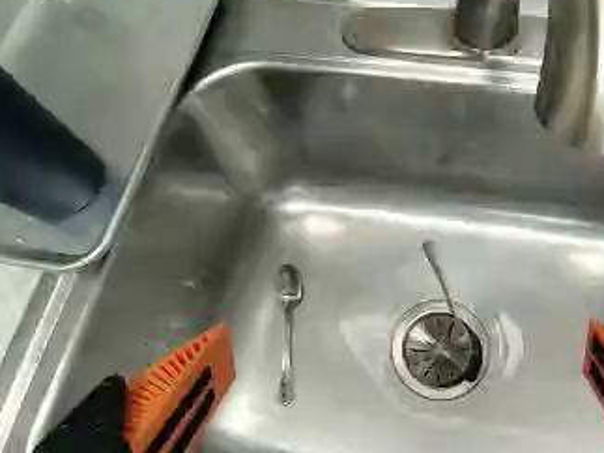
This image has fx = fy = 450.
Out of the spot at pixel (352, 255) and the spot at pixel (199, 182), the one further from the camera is the spot at pixel (352, 255).
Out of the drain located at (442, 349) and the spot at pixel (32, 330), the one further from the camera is the drain located at (442, 349).
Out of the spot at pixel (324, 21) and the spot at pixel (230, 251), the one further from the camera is the spot at pixel (230, 251).
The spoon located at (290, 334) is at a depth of 545 mm.
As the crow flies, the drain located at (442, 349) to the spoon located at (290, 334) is 180 mm.
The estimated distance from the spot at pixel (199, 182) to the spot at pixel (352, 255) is 200 mm.
